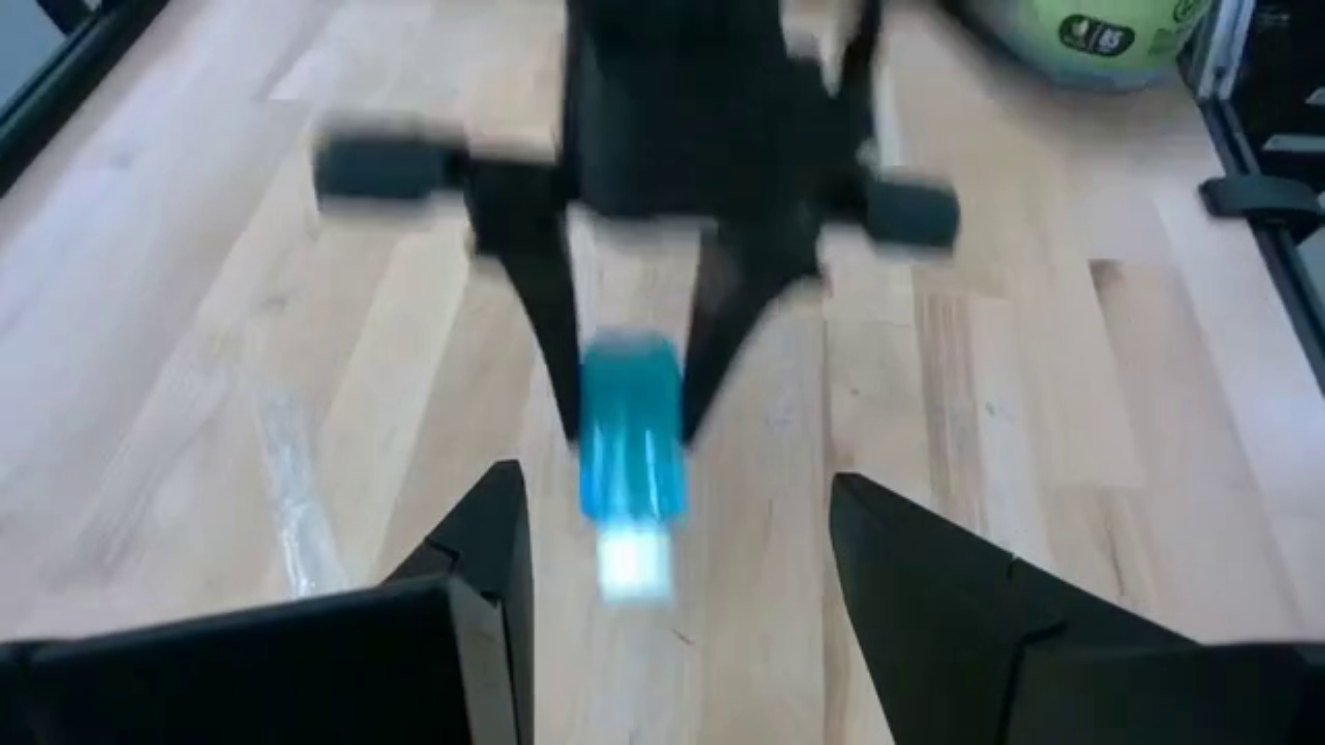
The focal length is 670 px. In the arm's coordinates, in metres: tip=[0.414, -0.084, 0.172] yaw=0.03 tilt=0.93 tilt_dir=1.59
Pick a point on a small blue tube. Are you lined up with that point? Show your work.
Small blue tube: pixel (632, 454)
Going straight down, the gripper lands at: (692, 684)
Gap right in the picture ≈ -0.021 m
Gap up in the picture ≈ 0.056 m
Picture right, in the arm's axes = (cos(yaw), sin(yaw)) = (cos(0.03), sin(0.03)) = (1.000, 0.030)
Picture up, in the arm's axes = (-sin(yaw), cos(yaw)) = (-0.030, 1.000)
Move = gap right · picture right + gap up · picture up = -0.021 · (1.000, 0.030) + 0.056 · (-0.030, 1.000) = (-0.023, 0.055) m
Goal = tip + move = (0.414, -0.084) + (-0.023, 0.055) = (0.391, -0.029) m
Length of the move = √((-0.023)² + 0.055²) = 0.060 m
Lined up (within 0.02 m)? 0.060 ≥ 0.02, so no
